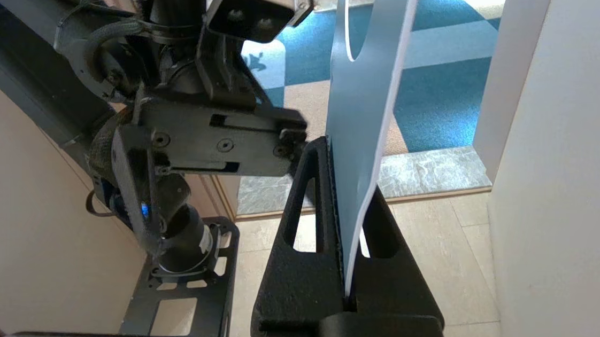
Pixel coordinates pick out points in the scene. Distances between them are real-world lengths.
The spot at x=218, y=230 lies at a distance from the spot at x=255, y=203 of about 775 millimetres.
The spot at x=537, y=95 lies at a distance from the spot at x=491, y=134 of about 408 millimetres.
The spot at x=485, y=261 lies at a distance from the spot at x=302, y=99 of about 1161 millimetres.
